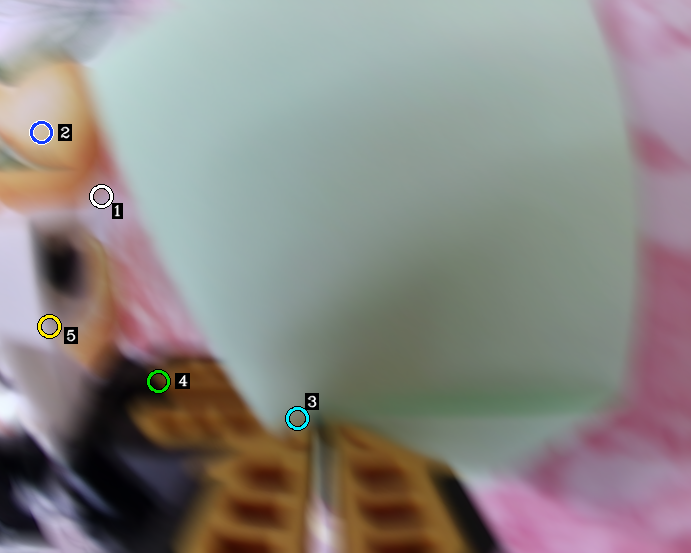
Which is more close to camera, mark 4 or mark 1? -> mark 4
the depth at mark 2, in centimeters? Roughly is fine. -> approx. 41 cm
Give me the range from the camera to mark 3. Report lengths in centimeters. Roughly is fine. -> approx. 9 cm
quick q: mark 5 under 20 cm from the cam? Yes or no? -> yes
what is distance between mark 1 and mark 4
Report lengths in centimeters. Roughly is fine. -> approx. 53 cm
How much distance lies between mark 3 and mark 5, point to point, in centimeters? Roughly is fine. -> approx. 8 cm
